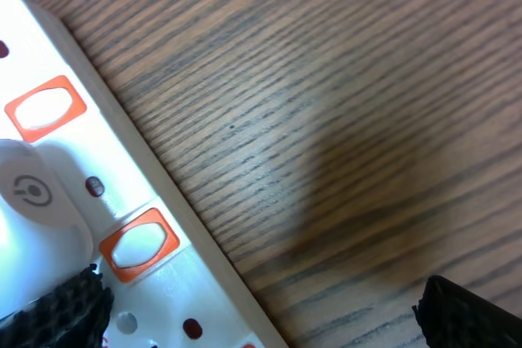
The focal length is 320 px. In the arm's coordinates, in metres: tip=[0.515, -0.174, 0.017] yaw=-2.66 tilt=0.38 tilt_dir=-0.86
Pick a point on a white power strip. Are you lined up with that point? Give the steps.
White power strip: pixel (36, 94)
Spot straight below the gripper: (275, 264)
Offset right in the picture ≈ -0.076 m
Offset up in the picture ≈ 0.060 m
Picture right, in the arm's axes = (cos(yaw), sin(yaw)) = (cos(-2.66), sin(-2.66)) = (-0.886, -0.463)
Picture up, in the arm's axes = (-sin(yaw), cos(yaw)) = (0.463, -0.886)
Move = offset right * picture right + offset up * picture up = -0.076 * (-0.886, -0.463) + 0.060 * (0.463, -0.886) = (0.095, -0.018) m
New position = tip + move = (0.515, -0.174) + (0.095, -0.018) = (0.610, -0.192) m
Length of the move = sqrt(0.095^2 + (-0.018)^2) = 0.097 m
Lined up (within 0.02 m)? 0.097 >= 0.02, so no
